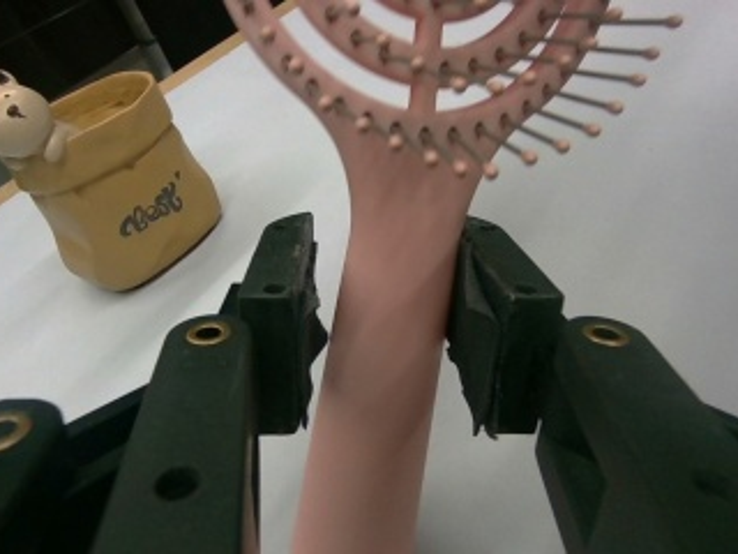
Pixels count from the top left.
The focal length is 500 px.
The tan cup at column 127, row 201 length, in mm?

99 millimeters

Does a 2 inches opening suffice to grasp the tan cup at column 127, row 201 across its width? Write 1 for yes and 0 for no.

0

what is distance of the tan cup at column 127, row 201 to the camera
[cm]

22.4 centimeters

